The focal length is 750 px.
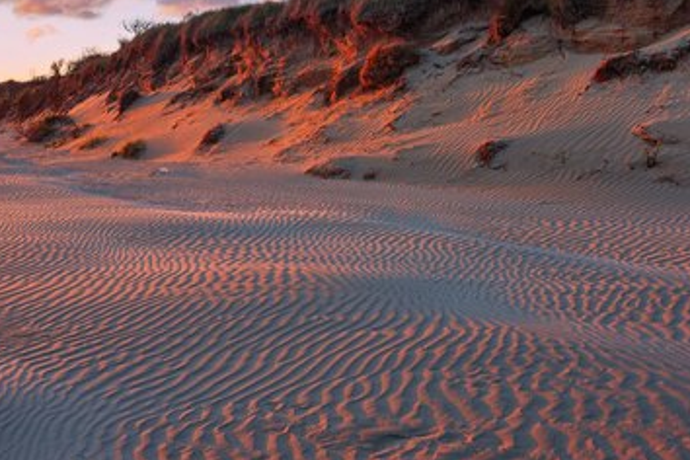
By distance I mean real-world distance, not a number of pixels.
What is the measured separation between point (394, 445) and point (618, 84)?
569 inches

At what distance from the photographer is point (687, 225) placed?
37.3 ft

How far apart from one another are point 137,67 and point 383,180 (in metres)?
20.6

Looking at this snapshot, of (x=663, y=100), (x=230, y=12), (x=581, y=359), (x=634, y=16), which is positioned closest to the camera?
(x=581, y=359)

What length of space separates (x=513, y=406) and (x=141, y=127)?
23.0m

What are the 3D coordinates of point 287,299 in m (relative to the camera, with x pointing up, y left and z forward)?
(-0.64, 0.55, 7.07)

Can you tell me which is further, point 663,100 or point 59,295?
point 663,100

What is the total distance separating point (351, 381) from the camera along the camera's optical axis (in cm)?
532

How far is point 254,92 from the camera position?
24.5 metres

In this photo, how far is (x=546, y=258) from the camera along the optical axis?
922 centimetres

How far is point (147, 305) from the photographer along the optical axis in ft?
22.8

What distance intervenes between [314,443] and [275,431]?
28 centimetres

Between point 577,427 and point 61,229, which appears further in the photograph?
point 61,229

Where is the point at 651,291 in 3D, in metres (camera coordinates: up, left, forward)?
(-0.57, -2.92, 7.58)

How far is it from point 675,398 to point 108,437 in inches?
136

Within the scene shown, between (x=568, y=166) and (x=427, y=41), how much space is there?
8.49 metres

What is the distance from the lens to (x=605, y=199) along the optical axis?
44.2 ft

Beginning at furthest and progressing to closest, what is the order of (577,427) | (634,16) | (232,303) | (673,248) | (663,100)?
(634,16), (663,100), (673,248), (232,303), (577,427)

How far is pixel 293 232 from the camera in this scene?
1045cm

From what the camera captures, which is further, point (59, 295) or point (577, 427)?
point (59, 295)

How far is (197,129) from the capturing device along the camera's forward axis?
2358cm

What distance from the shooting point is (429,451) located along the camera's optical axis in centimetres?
434

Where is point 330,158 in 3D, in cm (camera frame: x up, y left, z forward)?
(168, 36, 1768)
